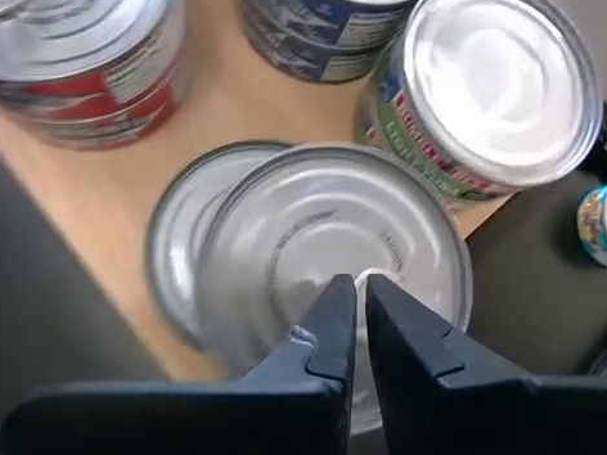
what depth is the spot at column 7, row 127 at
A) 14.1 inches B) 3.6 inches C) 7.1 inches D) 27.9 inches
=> C
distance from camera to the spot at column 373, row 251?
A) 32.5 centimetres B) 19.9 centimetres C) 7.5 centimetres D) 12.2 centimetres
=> D
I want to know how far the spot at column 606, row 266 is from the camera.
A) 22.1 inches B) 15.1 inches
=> B
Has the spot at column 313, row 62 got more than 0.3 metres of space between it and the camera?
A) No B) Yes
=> A
